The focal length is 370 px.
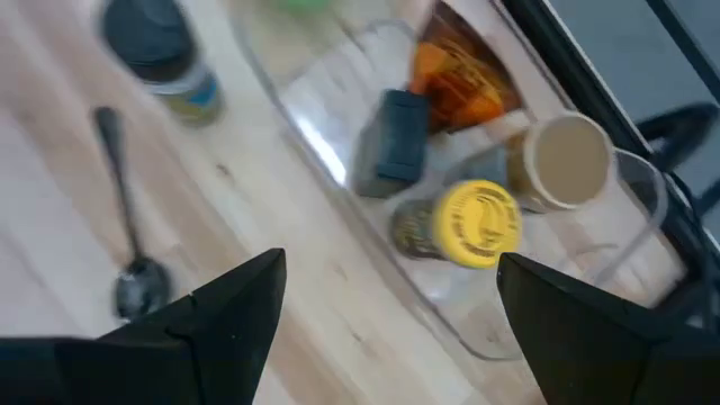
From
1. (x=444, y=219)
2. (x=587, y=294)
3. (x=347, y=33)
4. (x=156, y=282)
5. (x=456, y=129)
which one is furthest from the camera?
(x=347, y=33)

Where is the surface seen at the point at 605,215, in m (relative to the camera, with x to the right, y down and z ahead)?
(0.234, 0.012, 0.344)

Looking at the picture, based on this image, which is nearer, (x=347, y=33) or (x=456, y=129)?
(x=456, y=129)

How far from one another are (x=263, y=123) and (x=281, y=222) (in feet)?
0.27

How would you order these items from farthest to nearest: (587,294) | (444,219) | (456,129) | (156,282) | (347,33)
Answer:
(347,33) > (456,129) > (156,282) > (444,219) > (587,294)

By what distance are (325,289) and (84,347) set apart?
25.9cm

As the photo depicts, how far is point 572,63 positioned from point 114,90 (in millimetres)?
393

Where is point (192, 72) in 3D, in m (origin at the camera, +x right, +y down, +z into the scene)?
(-0.097, -0.076, 0.211)

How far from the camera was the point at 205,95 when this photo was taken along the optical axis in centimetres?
24.6

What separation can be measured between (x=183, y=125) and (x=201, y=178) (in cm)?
4.4

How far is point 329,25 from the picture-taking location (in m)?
0.32

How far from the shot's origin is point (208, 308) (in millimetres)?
68

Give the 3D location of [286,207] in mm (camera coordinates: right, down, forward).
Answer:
(-59, 4, 293)

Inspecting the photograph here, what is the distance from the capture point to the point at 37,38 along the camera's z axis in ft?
0.90

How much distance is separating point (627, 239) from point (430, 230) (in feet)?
0.85

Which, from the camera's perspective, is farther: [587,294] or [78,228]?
[78,228]

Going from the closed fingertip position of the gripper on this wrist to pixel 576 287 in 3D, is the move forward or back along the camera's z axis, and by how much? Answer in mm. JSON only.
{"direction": "back", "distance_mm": 31}

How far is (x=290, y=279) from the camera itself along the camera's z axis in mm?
287

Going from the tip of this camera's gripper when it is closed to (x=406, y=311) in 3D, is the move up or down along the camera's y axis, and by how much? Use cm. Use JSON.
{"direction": "down", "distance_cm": 7.1}

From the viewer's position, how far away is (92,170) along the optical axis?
270 mm

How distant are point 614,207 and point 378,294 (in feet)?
0.80

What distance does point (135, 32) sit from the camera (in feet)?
0.61

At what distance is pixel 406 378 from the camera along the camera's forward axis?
295mm

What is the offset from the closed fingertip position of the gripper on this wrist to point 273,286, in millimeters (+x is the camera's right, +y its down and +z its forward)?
(-33, 3, -15)

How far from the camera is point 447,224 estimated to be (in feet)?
0.64

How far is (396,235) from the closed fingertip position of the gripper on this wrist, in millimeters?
192

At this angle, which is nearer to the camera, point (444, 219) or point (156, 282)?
point (444, 219)
